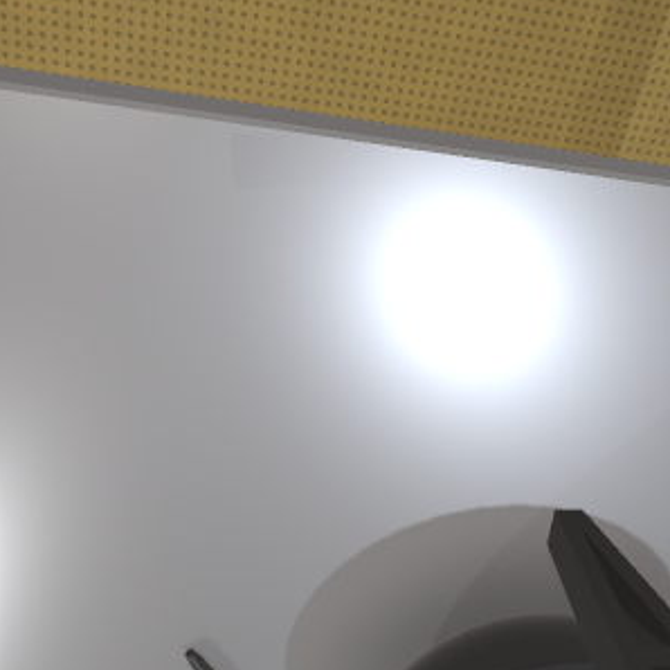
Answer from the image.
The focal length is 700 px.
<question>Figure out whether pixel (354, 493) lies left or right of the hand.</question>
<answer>Right</answer>
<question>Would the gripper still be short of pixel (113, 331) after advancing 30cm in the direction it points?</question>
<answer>No</answer>
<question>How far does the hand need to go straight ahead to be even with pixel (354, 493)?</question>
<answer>5.8in</answer>
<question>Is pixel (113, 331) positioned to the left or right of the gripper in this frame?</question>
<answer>Left</answer>
